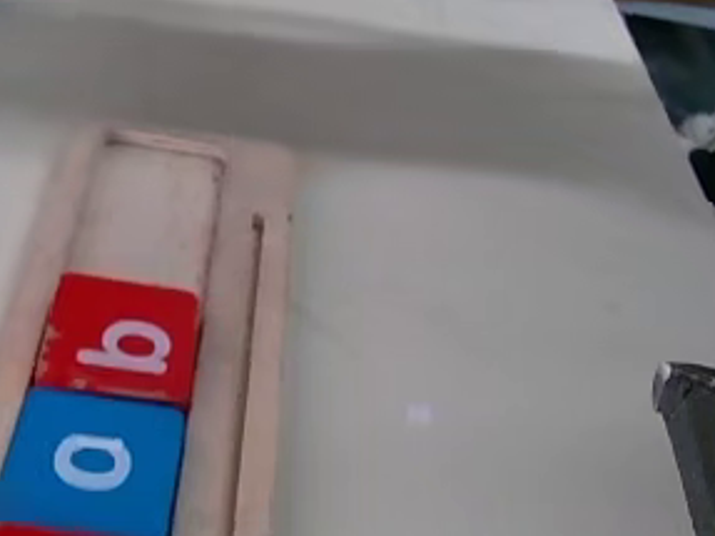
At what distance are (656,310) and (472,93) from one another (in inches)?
3.82

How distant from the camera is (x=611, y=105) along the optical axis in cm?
33.7

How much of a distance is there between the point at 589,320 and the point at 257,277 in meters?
0.085

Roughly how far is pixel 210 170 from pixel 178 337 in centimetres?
6.6

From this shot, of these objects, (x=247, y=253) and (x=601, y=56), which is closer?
(x=247, y=253)

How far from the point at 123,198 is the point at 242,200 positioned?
30 millimetres

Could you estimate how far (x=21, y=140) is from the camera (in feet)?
0.822

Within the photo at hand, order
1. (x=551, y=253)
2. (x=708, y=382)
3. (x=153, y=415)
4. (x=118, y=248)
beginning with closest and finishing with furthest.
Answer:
(x=708, y=382) < (x=153, y=415) < (x=118, y=248) < (x=551, y=253)

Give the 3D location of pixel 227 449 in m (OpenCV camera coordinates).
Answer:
(-0.026, 0.036, 0.194)

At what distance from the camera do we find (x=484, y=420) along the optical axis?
0.728ft

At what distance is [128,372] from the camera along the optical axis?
0.639 feet

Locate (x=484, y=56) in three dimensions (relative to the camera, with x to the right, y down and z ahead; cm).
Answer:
(4.1, -7.1, 34.3)

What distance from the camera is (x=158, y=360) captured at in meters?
0.200

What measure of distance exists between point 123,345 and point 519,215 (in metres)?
0.126

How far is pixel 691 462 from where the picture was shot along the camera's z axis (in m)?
0.100

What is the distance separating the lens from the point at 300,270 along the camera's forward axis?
0.797ft

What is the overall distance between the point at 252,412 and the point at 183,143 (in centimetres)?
9.0

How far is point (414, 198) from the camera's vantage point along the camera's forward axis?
0.903 ft

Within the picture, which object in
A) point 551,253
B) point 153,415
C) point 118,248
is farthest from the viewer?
point 551,253

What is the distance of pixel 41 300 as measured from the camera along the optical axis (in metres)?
0.207

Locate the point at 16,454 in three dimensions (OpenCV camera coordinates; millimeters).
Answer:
(-63, 35, 175)

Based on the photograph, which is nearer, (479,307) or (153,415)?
(153,415)

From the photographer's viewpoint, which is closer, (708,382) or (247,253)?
(708,382)
